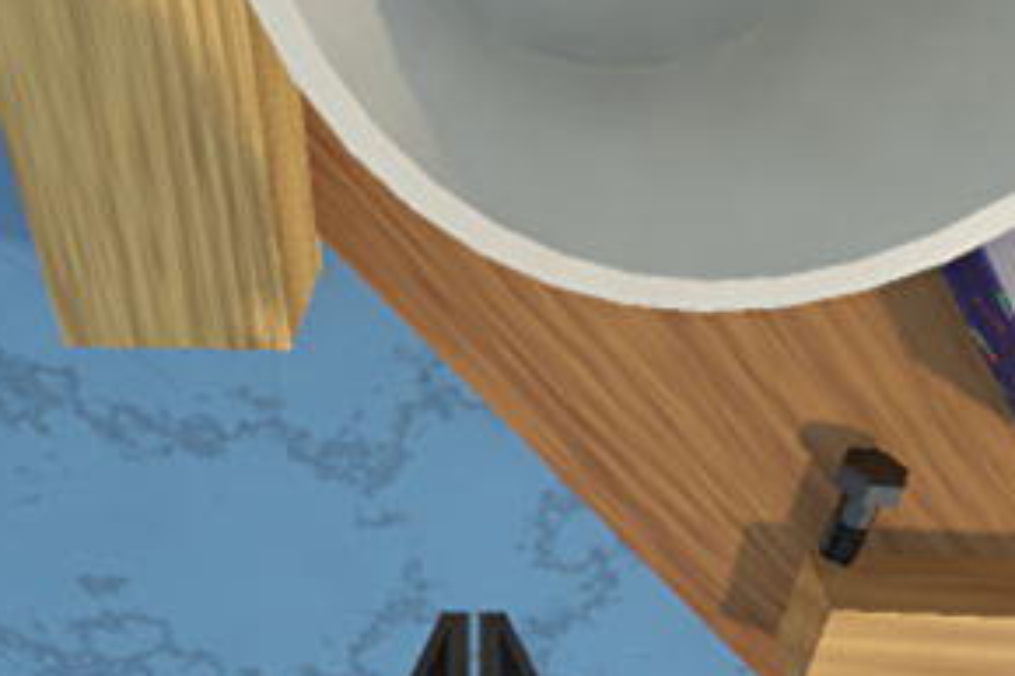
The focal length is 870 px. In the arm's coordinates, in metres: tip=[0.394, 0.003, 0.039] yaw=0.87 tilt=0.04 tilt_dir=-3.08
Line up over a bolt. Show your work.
Bolt: at (855, 509)
Going straight down, the gripper lands at: (480, 399)
Offset right in the picture ≈ 0.078 m
Offset up in the picture ≈ -0.018 m
Picture right, in the arm's axes = (cos(yaw), sin(yaw)) = (cos(0.87), sin(0.87)) = (0.645, 0.764)
Picture up, in the arm's axes = (-sin(yaw), cos(yaw)) = (-0.764, 0.645)
Move = offset right · picture right + offset up · picture up = 0.078 · (0.645, 0.764) + (-0.018) · (-0.764, 0.645) = (0.064, 0.048) m
Goal = tip + move = (0.394, 0.003) + (0.064, 0.048) = (0.458, 0.051) m
Length of the move = √(0.064² + 0.048²) = 0.080 m
Lined up to begin with (within 0.02 m)? 0.080 ≥ 0.02, so no
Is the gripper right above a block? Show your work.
Block: at (138, 110)
Going straight down, the gripper lands at: (480, 399)
Offset right in the picture ≈ -0.047 m
Offset up in the picture ≈ 0.069 m
Picture right, in the arm's axes = (cos(yaw), sin(yaw)) = (cos(0.87), sin(0.87)) = (0.645, 0.764)
Picture up, in the arm's axes = (-sin(yaw), cos(yaw)) = (-0.764, 0.645)
Move = offset right · picture right + offset up · picture up = -0.047 · (0.645, 0.764) + 0.069 · (-0.764, 0.645) = (-0.083, 0.009) m
Goal = tip + move = (0.394, 0.003) + (-0.083, 0.009) = (0.311, 0.012) m
Length of the move = √((-0.083)² + 0.009²) = 0.083 m
Lined up (within 0.02 m)? 0.083 ≥ 0.02, so no
